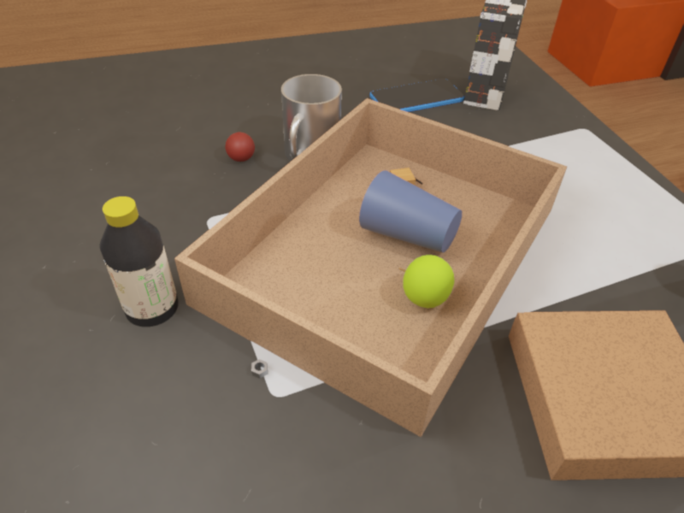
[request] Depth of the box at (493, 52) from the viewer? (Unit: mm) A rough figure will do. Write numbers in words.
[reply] Nine hundred twelve millimetres.
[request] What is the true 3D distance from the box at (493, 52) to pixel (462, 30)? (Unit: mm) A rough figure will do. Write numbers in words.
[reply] Three hundred twenty-five millimetres.
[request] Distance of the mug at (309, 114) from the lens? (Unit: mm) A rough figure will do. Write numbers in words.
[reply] Seven hundred eighty-six millimetres.
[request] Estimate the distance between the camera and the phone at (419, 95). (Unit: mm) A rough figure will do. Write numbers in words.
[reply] Nine hundred eighty-nine millimetres.
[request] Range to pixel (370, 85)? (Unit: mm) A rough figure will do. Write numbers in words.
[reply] One thousand twenty-seven millimetres.
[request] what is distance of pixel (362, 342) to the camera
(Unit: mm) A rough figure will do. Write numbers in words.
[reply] Six hundred twenty-one millimetres.
